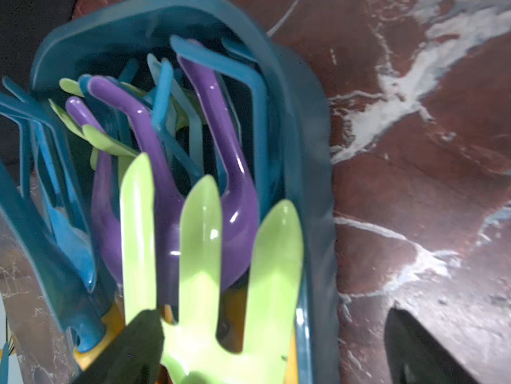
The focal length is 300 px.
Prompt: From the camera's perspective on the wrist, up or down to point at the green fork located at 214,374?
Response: Down

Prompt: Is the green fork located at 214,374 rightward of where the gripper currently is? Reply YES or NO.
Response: NO

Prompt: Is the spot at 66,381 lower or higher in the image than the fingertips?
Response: Lower

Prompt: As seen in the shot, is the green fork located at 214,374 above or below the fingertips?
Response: Below

